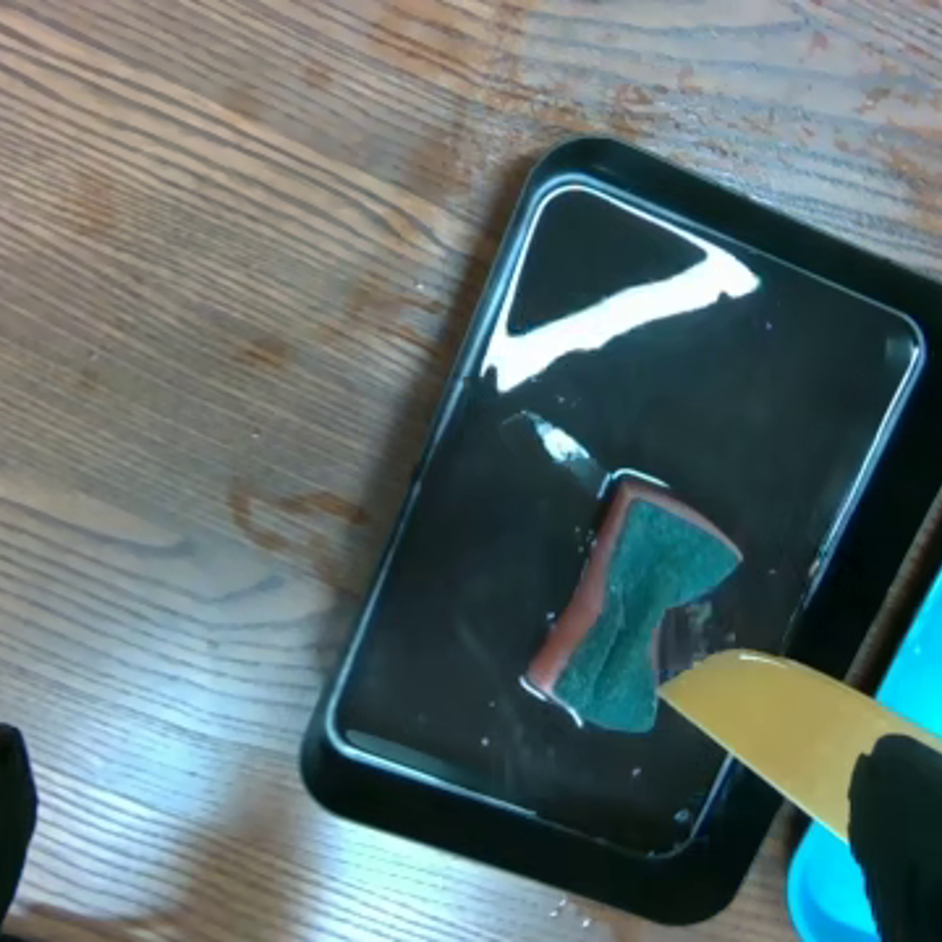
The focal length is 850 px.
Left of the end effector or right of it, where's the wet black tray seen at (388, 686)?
In the photo, the wet black tray is found to the left of the gripper.
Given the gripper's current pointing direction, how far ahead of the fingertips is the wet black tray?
The along-axis distance from the fingertips to the wet black tray works out to 8.4 in.
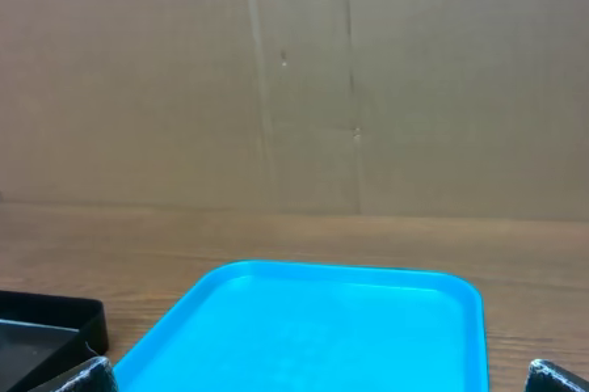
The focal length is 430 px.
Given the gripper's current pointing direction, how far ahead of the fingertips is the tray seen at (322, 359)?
The along-axis distance from the fingertips to the tray seen at (322, 359) works out to 8.4 in.
